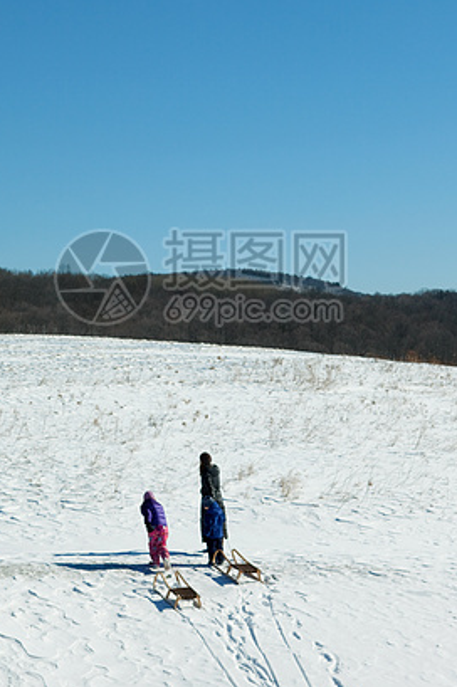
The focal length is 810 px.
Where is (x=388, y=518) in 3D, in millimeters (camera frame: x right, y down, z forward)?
(2873, 3119, 15027)

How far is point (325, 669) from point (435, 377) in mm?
23643

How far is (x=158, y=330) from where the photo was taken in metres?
72.8

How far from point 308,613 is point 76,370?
19244 millimetres

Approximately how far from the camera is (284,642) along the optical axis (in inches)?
360

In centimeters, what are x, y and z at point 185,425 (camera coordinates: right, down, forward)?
(-109, 207, 2082)

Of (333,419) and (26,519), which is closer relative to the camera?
(26,519)

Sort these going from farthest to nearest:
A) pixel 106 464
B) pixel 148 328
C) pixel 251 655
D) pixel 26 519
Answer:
pixel 148 328 > pixel 106 464 > pixel 26 519 > pixel 251 655

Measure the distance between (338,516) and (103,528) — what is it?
424cm

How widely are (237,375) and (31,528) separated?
51.7 ft

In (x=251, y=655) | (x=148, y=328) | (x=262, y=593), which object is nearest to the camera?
(x=251, y=655)

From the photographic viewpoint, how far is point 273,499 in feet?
51.5

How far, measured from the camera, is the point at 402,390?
27.0 metres

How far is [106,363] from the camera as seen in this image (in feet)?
97.9

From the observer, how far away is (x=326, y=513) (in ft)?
49.5

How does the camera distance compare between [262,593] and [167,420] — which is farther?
[167,420]

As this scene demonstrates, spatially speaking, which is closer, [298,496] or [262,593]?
[262,593]

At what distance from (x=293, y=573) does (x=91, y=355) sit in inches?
854

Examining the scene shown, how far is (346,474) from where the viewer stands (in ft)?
57.6

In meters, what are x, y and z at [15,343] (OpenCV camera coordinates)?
(-9.25, 0.01, 35.26)

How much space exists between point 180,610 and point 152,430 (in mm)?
10397

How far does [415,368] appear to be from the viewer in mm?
33470

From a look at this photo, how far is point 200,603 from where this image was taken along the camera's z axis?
32.8ft
